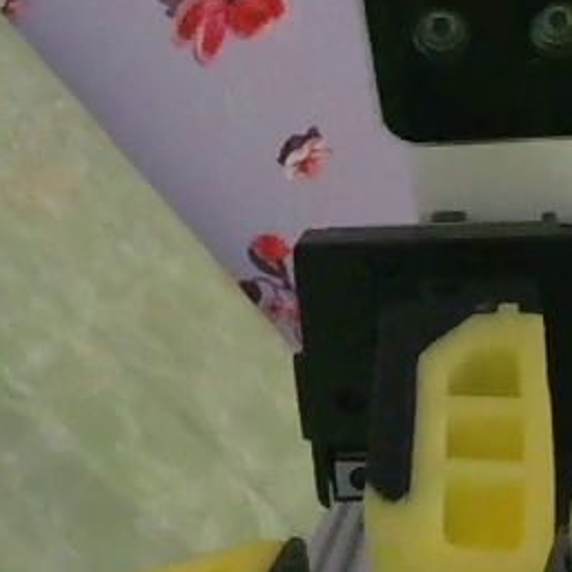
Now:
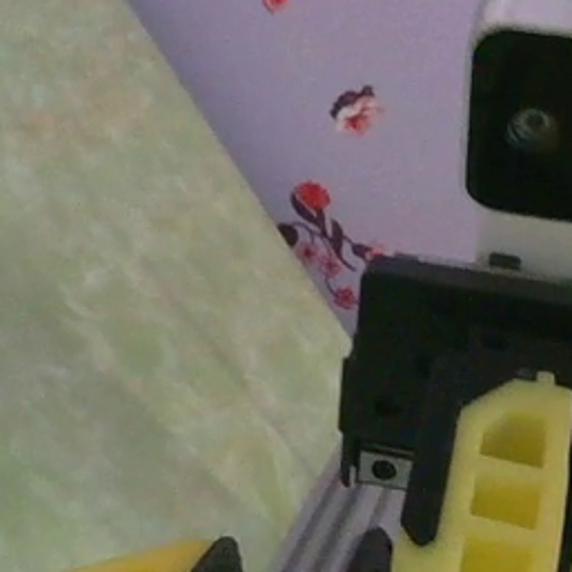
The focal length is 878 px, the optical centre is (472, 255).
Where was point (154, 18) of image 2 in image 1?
[84, 87]
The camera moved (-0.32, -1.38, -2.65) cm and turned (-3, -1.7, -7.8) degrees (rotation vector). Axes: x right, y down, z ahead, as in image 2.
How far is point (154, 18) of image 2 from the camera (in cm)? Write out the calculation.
Match in image 1: (84, 87)
Lens distortion: small
Without the rotation = (84, 87) rotated by (3, 1.7, 7.8) degrees = (139, -8)
Disparity in y = -8 − 18 = -26 px
Pixels from centre = -8 − 255 = -263 px
Depth = (focal length × move down − pixels from centre × move ahead) ÷ disparity = (878 × (-1.38) − (-263) × (-2.65)) ÷ (-26) = (-1211.64 − 696.95) ÷ (-26) = -1908.59 ÷ (-26) = 73.4 cm
